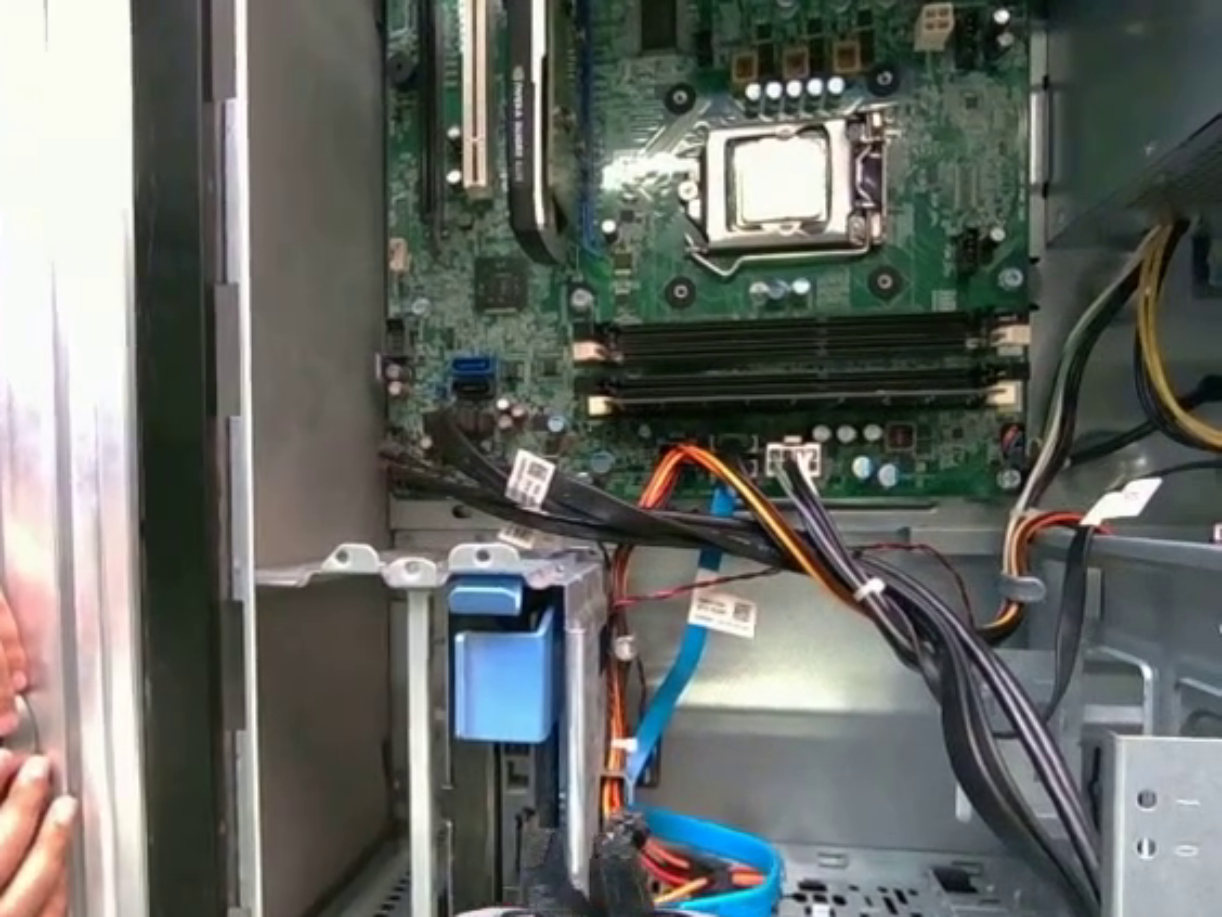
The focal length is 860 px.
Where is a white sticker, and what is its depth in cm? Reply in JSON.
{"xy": [531, 475], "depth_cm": 27.2}
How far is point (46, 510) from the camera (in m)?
0.413
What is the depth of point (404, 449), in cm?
34.9
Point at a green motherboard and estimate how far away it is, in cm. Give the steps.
Position in the image: (785, 183)
Opposite edges: (388, 250), (1028, 250)
Size in pixels = 1028 − 388 = 640 px
True size ≈ 24.1 cm
Distance from the camera = focal length × true size / size in pixels = 860 × 24.1 / 640 = 32.4 cm
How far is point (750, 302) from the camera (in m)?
0.326
